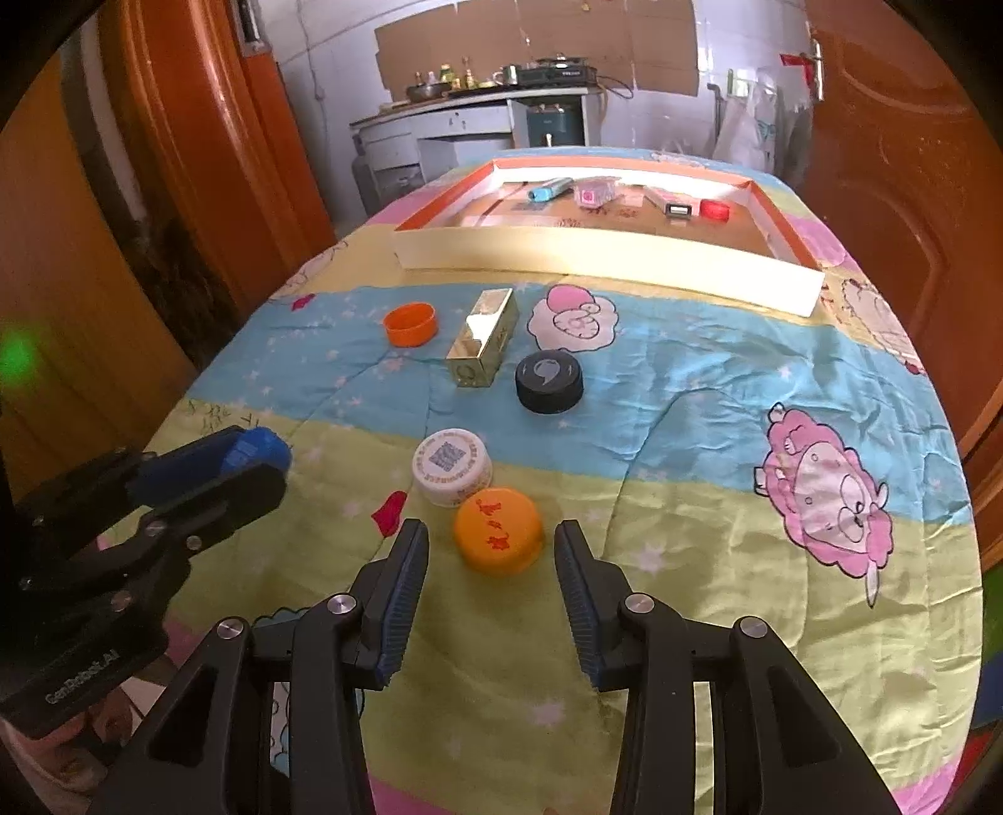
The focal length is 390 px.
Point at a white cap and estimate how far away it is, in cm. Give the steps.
Location: (451, 465)
Edge pixels: (418, 487), (484, 444)
Size in the image = sqrt((484 - 418)^2 + (487 - 444)^2) = 79 px
Physical size: about 2.9 cm
Distance = focal length * physical size / size in the image = 390 * 2.9 / 79 = 14.3 cm
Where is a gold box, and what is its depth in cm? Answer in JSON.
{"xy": [475, 355], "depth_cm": 17.1}
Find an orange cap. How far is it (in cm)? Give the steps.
Location: (496, 527)
Edge pixels: (481, 490), (516, 572)
Size in the image = sqrt((516 - 481)^2 + (572 - 490)^2) = 89 px
Physical size: about 3.0 cm
Distance = focal length * physical size / size in the image = 390 * 3.0 / 89 = 13.1 cm
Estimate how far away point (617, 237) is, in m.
0.201
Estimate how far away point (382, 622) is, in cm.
7.3
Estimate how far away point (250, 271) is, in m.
0.283
